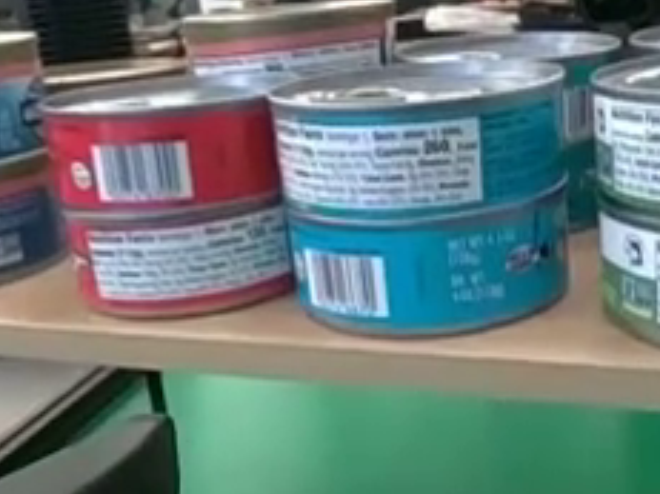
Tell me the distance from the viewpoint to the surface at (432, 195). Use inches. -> 9.4
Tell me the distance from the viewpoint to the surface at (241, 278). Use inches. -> 11.4
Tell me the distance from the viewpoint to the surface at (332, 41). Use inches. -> 13.7
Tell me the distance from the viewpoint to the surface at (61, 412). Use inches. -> 22.0
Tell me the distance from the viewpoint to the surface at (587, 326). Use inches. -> 9.5
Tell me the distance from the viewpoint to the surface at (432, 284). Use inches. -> 9.7
